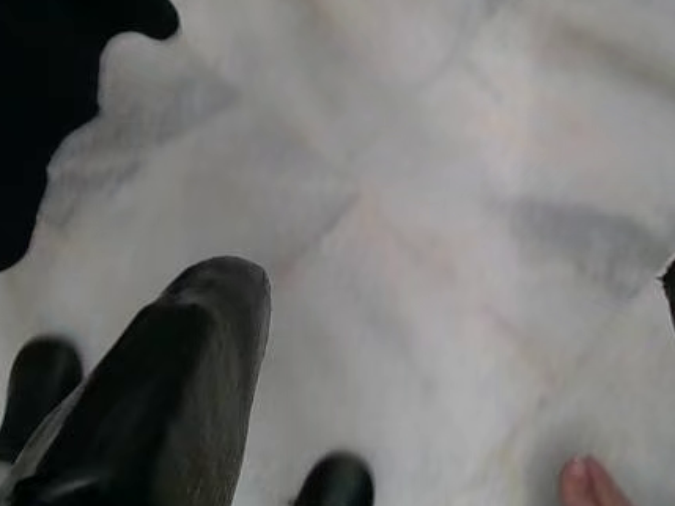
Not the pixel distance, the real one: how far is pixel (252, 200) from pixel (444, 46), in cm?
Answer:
27.9 centimetres
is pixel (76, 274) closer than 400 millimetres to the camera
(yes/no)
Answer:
No
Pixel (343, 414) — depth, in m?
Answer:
0.648 metres
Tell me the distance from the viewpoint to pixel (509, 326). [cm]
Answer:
65.4 centimetres
